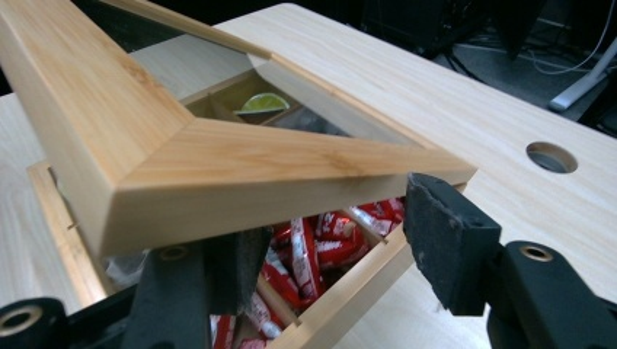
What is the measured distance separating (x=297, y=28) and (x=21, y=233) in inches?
19.12

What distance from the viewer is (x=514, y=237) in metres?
0.276

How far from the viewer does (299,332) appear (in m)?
0.156

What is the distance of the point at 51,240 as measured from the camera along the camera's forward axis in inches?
10.84

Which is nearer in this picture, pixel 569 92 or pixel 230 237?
pixel 230 237

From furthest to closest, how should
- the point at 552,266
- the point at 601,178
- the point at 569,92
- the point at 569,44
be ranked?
the point at 569,44, the point at 569,92, the point at 601,178, the point at 552,266

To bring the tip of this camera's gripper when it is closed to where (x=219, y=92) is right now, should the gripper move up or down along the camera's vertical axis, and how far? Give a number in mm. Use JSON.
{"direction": "up", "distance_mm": 83}

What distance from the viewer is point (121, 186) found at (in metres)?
0.045

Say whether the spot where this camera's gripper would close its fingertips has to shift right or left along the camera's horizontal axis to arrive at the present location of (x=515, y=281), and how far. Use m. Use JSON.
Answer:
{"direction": "right", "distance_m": 0.030}

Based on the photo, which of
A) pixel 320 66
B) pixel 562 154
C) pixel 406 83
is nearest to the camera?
pixel 562 154

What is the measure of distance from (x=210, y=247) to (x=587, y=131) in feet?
1.541

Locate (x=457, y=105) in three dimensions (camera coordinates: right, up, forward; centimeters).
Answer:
(19.4, 8.9, 40.8)

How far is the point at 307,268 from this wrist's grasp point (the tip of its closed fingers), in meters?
0.082

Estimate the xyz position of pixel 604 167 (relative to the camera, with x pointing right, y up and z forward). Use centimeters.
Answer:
(31.4, 0.7, 33.3)

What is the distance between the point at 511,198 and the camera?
1.001 ft

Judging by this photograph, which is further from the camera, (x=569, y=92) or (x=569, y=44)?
(x=569, y=44)

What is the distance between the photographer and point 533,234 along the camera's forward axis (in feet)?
0.911

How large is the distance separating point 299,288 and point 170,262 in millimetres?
126

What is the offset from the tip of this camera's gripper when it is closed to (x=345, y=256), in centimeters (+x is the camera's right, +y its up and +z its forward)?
(1.4, -4.4, 8.2)

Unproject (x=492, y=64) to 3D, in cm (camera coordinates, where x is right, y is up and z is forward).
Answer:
(99.5, 59.1, 169.1)

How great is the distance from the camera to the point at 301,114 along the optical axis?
282 millimetres

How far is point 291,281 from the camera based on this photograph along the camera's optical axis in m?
0.181

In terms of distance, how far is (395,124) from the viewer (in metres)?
0.254

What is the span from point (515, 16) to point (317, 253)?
1.810 meters

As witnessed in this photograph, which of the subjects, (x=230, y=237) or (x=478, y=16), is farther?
(x=478, y=16)

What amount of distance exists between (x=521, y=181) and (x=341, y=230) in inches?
9.16

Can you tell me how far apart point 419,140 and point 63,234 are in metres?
0.248
